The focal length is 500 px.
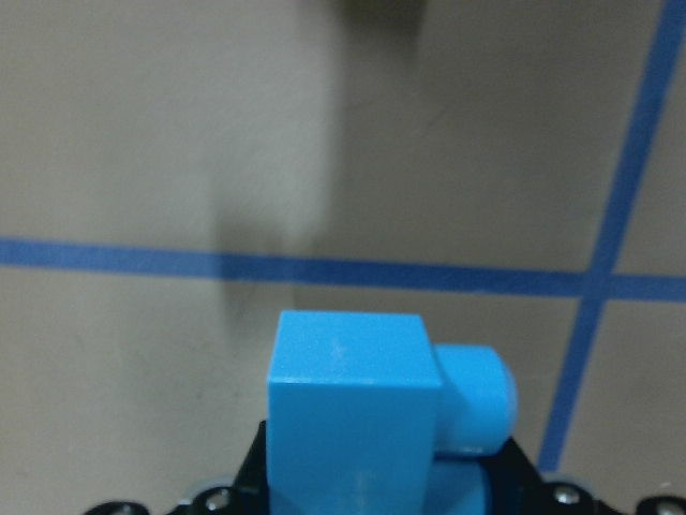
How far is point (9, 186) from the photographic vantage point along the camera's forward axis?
6.63 inches

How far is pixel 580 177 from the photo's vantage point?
0.169 metres

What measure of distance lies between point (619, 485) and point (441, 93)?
0.598ft

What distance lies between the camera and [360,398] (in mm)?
108

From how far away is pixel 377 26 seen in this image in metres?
0.153

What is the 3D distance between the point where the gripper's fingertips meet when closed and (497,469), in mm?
42

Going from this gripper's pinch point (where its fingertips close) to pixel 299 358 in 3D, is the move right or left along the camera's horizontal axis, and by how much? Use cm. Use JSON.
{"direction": "left", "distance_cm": 2.3}

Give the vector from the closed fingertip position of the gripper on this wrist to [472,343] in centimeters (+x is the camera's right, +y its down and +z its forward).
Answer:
(3.6, -2.5, 3.0)

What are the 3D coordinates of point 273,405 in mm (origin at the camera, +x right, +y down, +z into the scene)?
(-16, 32, 110)

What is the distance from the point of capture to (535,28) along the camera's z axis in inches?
6.04

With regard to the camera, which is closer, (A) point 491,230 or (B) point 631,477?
(A) point 491,230

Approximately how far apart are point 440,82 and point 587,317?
0.103 meters

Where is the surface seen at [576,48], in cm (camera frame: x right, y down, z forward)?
(7.2, -6.6, 15.6)

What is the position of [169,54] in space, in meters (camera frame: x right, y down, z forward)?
(-0.055, -0.064, 0.155)

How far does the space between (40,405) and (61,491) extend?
0.143ft

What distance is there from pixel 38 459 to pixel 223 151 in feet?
0.501

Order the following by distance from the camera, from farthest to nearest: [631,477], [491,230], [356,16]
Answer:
[631,477] > [491,230] > [356,16]

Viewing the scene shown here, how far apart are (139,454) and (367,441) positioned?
5.30 inches

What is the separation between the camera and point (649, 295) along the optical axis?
18.5cm

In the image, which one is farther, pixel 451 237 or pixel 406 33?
pixel 451 237

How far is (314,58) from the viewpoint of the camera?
156mm

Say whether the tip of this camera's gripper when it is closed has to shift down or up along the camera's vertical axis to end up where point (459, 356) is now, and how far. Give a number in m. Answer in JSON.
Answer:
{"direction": "up", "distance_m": 0.033}

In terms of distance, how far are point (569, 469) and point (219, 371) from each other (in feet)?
0.499

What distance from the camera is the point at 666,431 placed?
8.06 inches

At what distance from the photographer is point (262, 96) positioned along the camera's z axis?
0.524 ft

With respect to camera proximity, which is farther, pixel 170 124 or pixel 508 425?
pixel 170 124

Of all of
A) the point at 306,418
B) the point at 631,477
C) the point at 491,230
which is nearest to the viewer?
the point at 306,418
